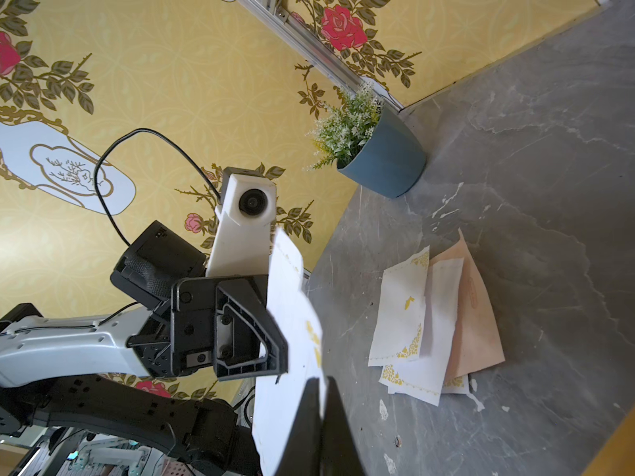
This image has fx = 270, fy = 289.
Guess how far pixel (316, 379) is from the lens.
approximately 0.09 m
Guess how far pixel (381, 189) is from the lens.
approximately 0.50 m
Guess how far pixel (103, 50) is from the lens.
approximately 0.59 m
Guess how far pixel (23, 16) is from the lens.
approximately 0.55 m
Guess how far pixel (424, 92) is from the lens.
approximately 0.63 m
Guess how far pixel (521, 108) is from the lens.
approximately 0.36 m
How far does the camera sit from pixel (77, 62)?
approximately 0.58 m
